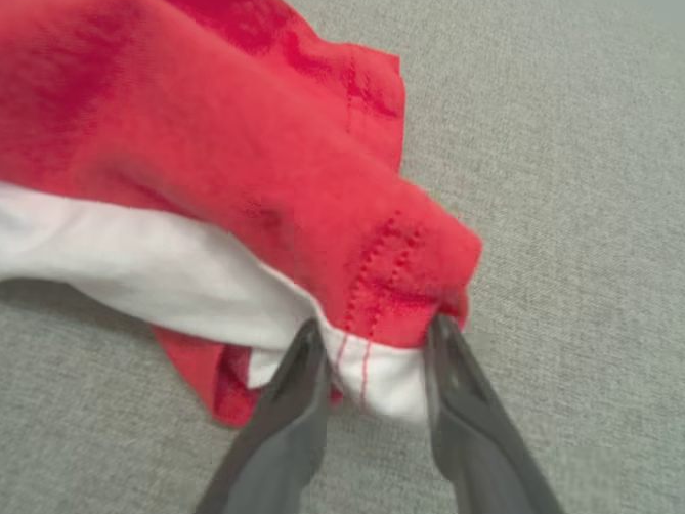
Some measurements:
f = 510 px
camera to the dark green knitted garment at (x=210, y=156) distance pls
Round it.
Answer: Dark green knitted garment not found.
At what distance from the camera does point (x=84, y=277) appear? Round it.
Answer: 11 cm.
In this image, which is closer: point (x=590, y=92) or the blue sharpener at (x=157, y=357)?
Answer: Can't see any blue sharpener.
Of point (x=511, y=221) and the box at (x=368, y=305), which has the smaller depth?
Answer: Box not found.
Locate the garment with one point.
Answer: (x=62, y=109)
